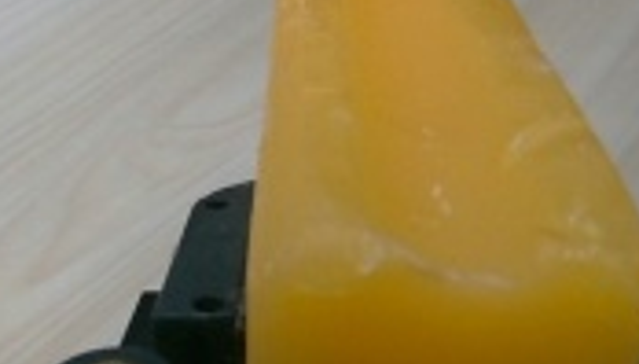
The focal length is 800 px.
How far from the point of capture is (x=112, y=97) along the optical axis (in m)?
0.334

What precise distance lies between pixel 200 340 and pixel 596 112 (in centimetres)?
29.8

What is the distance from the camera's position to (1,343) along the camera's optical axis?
0.816 feet

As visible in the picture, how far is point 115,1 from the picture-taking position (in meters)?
0.385

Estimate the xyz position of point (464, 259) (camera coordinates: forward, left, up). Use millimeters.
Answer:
(63, -12, -6)

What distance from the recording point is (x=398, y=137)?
77 mm

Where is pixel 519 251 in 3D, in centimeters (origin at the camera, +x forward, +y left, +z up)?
(6.4, -1.6, -0.6)

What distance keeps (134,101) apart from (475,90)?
268mm

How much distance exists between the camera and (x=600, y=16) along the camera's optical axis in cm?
39.3

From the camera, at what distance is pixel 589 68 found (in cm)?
36.4

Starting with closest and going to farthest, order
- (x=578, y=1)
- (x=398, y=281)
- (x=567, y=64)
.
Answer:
(x=398, y=281)
(x=567, y=64)
(x=578, y=1)

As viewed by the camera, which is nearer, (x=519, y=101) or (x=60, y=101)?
(x=519, y=101)

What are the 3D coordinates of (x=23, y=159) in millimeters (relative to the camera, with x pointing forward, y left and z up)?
(306, 114, 8)

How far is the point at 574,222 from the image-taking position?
0.219 ft

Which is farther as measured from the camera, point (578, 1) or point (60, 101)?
point (578, 1)

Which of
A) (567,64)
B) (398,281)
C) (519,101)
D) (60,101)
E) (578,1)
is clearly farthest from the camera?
(578,1)

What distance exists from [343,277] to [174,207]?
0.238m

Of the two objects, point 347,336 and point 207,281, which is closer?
point 347,336

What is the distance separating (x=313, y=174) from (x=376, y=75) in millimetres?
22

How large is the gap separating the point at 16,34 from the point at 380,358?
0.341 metres

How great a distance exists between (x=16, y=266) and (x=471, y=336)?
238mm

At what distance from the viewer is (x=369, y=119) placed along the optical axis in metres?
0.079

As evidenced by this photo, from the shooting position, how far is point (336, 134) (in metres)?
0.074
